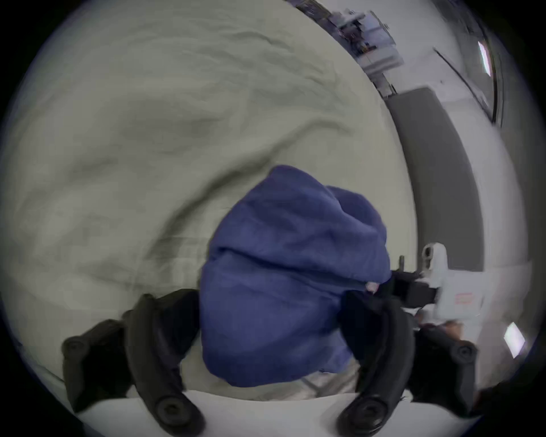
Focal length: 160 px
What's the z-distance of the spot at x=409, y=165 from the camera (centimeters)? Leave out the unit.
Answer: 80.5
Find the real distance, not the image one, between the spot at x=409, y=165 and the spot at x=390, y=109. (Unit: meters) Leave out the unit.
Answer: 0.556
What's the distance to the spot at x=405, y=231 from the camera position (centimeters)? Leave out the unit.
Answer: 46.8
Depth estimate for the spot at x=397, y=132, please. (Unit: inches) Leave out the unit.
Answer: 34.3
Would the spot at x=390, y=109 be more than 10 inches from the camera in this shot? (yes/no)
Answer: Yes.
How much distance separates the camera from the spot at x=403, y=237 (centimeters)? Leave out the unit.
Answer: 44.5
